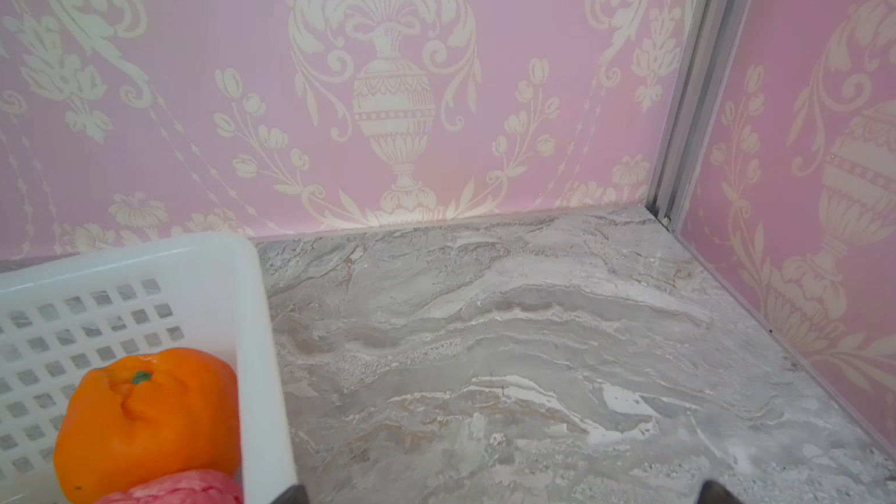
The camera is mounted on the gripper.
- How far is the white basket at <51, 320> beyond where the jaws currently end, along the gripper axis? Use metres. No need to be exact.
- 0.11 metres
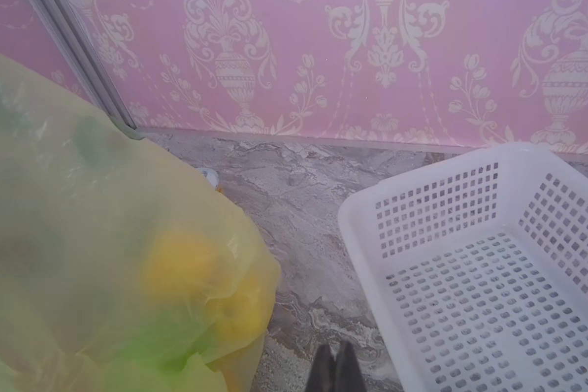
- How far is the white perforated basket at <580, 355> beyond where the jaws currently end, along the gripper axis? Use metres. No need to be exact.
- 0.15 metres
